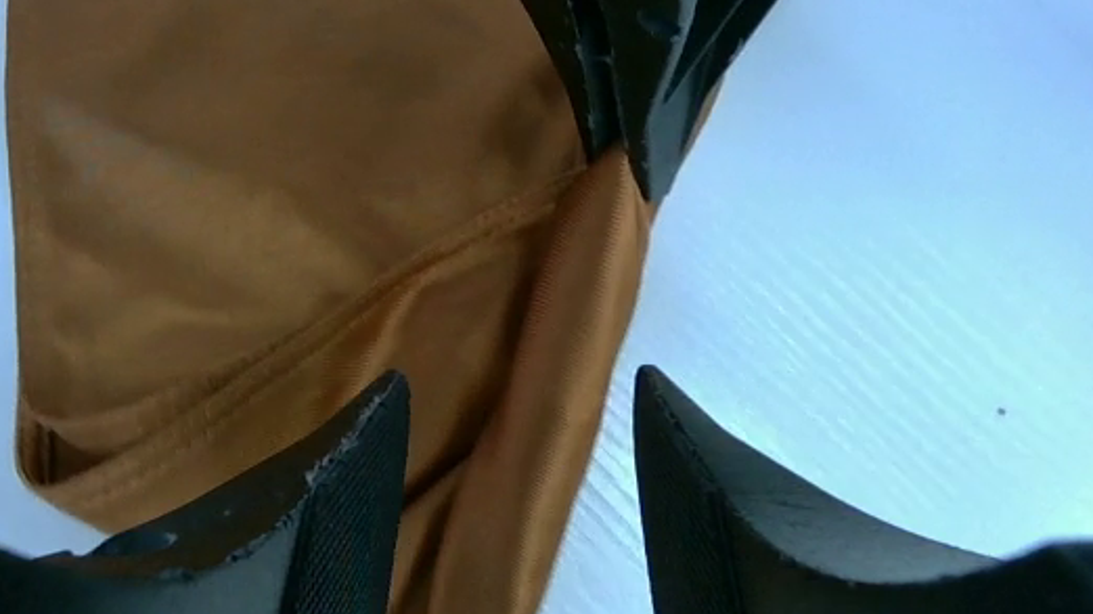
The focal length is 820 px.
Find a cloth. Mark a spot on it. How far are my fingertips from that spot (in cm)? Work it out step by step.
Where the fingertips would meet: pixel (513, 388), depth ≈ 14.9 cm
Cloth: pixel (294, 187), depth ≈ 21.6 cm
Forward = object depth - fingertip depth = 21.6 - 14.9 = 6.7 cm
Right of the fingertips ≈ -5.8 cm
Down from the fingertips ≈ -4.4 cm
Straight-line distance = sqrt(forward^2 + right^2 + down^2) = sqrt(6.7^2 + (-5.8)^2 + (-4.4)^2) = 9.9 cm
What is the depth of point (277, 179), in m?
0.216
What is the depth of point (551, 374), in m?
0.196
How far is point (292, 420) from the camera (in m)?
0.202
